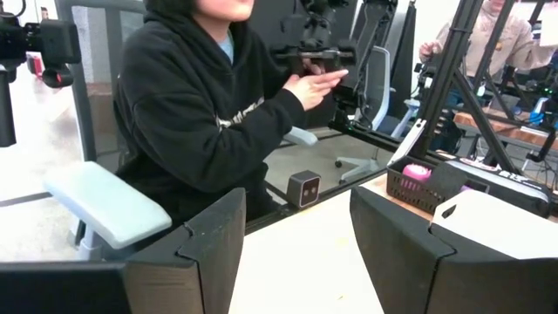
- Let me know the depth of the surface at (176, 28). Report lengths in m.
= 0.471
- Let me know the depth of the surface at (307, 207). Report lengths in m.
= 0.473
- Let me know the depth of the surface at (332, 257). Report lengths in m.
= 0.379
- Let me know the depth of the surface at (240, 161). Report lengths in m.
= 0.485
